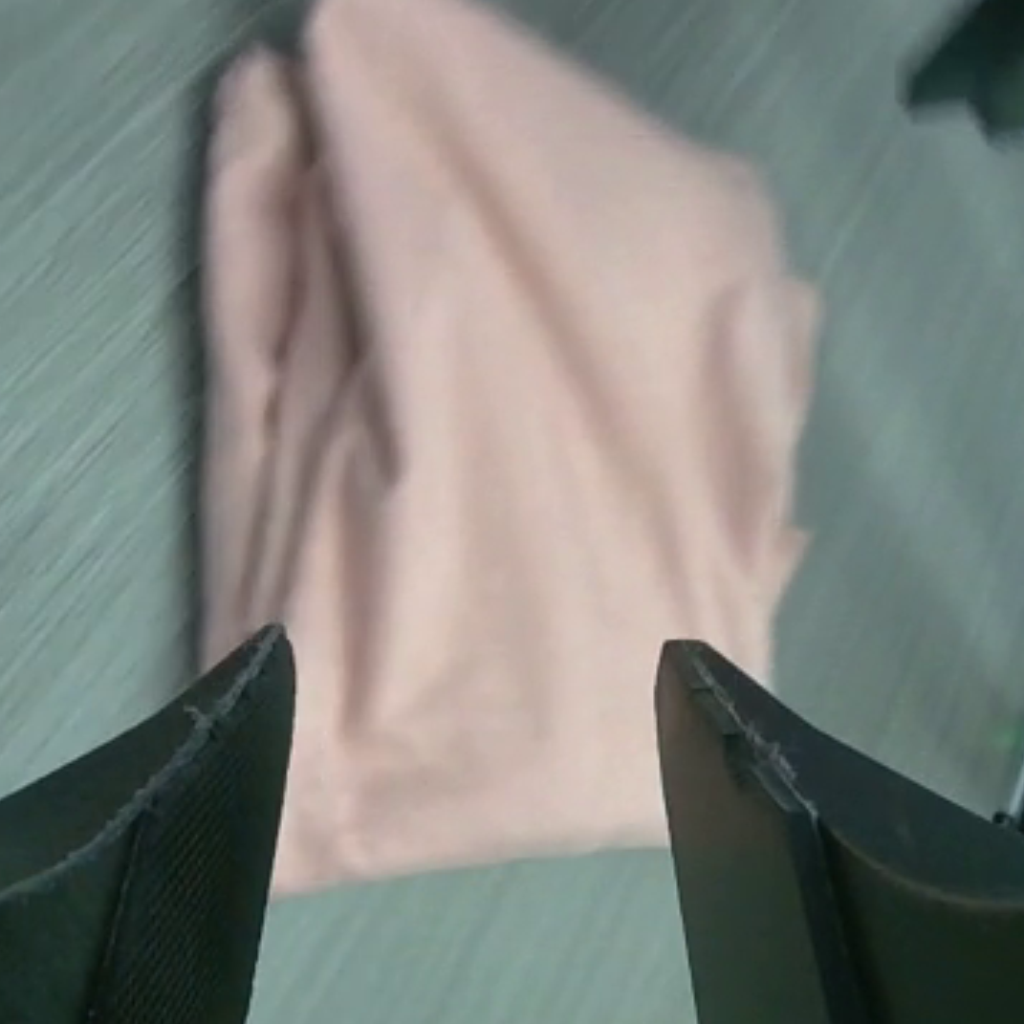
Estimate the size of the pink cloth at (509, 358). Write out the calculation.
True size ≈ 22.5 cm
Endpoints: (509, 24), (509, 856)
Size in the image = 856 - 24 = 832 px
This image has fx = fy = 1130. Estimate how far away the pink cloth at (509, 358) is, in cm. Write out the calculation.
Depth = focal length * true size / size in the image = 1130 * 22.5 / 832 = 30.6 cm
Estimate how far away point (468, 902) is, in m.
0.33
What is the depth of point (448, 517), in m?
0.27
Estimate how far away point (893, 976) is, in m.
0.06
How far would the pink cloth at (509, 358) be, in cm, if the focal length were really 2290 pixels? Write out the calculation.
Depth = focal length * true size / size in the image = 2290 * 22.5 / 832 = 61.9 cm
